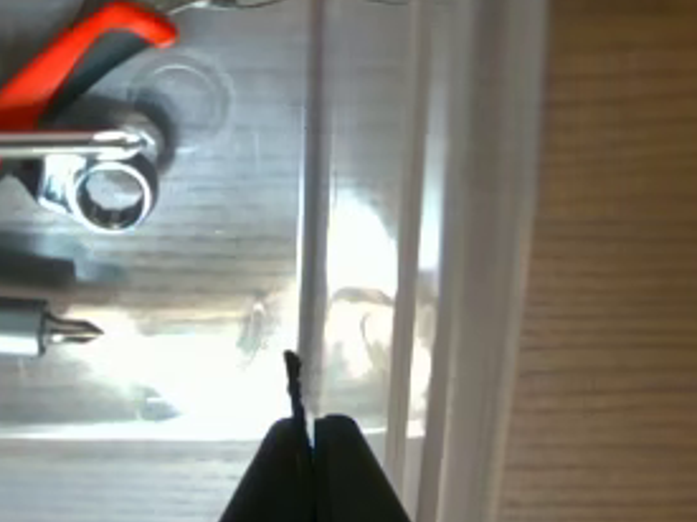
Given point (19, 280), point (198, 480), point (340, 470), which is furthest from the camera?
point (198, 480)

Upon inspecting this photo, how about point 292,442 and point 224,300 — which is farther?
point 224,300

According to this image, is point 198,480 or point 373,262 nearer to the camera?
point 373,262

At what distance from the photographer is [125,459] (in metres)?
0.19

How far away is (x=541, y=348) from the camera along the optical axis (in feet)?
0.61

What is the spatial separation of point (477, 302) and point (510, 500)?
0.05m

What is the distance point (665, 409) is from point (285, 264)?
3.71 inches

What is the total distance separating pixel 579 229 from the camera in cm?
17.5

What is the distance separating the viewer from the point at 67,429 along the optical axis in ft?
0.62

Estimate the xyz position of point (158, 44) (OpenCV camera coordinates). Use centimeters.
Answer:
(-3.6, -4.1, 15.0)

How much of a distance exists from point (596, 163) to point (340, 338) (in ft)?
0.21

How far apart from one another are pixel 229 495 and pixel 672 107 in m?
0.13

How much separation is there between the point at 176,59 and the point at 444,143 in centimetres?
5.6

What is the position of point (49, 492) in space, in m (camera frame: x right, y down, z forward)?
(-0.071, 0.055, 0.197)

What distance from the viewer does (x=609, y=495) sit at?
20.6 cm

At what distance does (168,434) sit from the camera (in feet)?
0.63

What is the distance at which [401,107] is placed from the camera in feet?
0.53

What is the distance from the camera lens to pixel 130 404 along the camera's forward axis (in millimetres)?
187

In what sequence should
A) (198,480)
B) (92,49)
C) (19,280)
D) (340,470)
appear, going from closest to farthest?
(340,470)
(92,49)
(19,280)
(198,480)

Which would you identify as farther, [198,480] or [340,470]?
[198,480]

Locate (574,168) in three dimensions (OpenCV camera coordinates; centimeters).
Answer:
(4.6, -1.9, 16.9)

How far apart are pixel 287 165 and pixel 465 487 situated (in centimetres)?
9.1

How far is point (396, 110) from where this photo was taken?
16.2 cm
